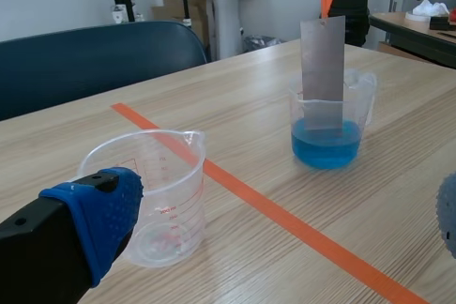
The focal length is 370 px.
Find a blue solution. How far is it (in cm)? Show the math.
Position in the image: (323, 148)
Edges: (291, 143), (358, 145)
Apparent size = √((358 − 291)² + (145 − 143)²) = 67 px
True size ≈ 7.3 cm
Depth = focal length × true size / apparent size = 370 × 7.3 / 67 = 40.3 cm
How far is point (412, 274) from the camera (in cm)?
28.9
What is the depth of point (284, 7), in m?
2.519
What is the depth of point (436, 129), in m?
0.494
